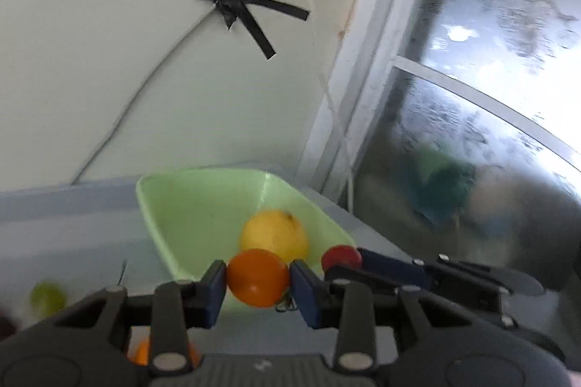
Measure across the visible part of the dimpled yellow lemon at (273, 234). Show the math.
Real size: about 6.0 cm
Edge pixels: (243, 226), (309, 244)
Size in the image = sqrt((309 - 243)^2 + (244 - 226)^2) = 68 px
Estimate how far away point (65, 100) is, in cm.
28.4
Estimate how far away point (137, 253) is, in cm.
27.1
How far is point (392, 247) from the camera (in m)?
0.394
